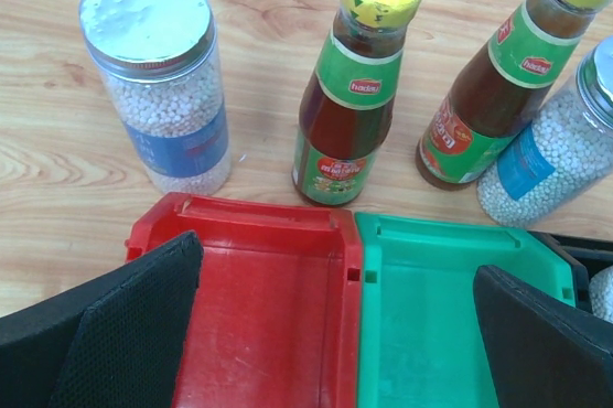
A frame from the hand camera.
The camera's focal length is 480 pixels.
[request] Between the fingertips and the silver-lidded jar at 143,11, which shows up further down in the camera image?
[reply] In the camera image, the fingertips appear further down.
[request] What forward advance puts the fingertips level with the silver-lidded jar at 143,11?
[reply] 0.119 metres along the approach axis.
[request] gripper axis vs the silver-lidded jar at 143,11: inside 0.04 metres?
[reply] no
